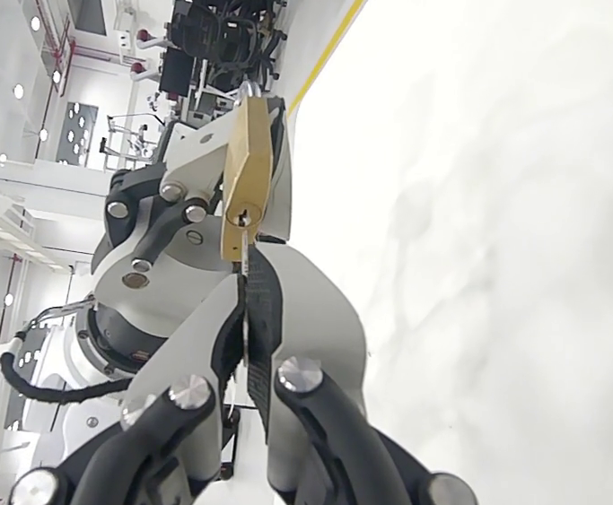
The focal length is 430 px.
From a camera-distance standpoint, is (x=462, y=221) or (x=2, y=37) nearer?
(x=462, y=221)

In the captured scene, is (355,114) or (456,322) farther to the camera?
(355,114)

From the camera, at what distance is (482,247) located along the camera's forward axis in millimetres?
254

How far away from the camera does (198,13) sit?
4324 millimetres

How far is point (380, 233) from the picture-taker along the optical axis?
359 mm

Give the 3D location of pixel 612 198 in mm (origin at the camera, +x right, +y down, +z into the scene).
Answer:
(121, -21, 191)

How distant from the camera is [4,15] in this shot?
5.10m

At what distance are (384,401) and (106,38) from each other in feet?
25.60

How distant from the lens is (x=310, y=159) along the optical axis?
0.53m

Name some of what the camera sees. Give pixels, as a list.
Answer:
- keyhole (242, 217)
- lock (247, 170)

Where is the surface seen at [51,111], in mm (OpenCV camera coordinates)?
(-3968, -2280, 6281)

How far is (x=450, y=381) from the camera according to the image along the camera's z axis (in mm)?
262

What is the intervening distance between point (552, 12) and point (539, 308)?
0.14 metres

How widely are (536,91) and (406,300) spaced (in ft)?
0.47

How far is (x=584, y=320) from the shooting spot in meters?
0.19

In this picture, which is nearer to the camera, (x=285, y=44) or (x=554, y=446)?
(x=554, y=446)

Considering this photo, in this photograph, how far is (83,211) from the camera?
486.7cm

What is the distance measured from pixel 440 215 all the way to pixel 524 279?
3.09 inches
